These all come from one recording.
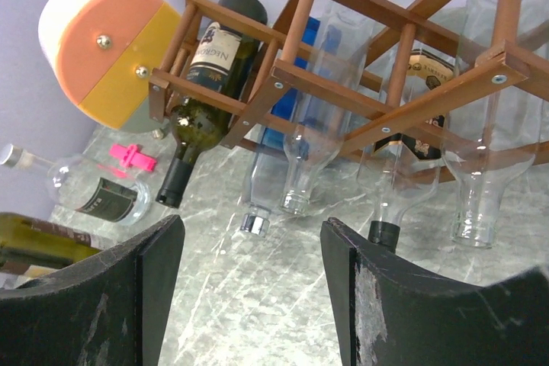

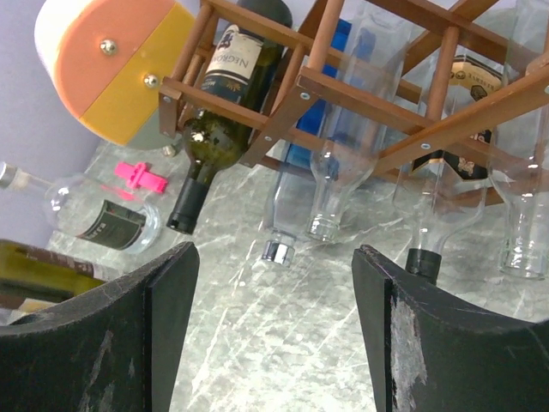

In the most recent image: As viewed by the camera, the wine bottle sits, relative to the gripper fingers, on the left.
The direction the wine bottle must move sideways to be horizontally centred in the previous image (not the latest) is right.
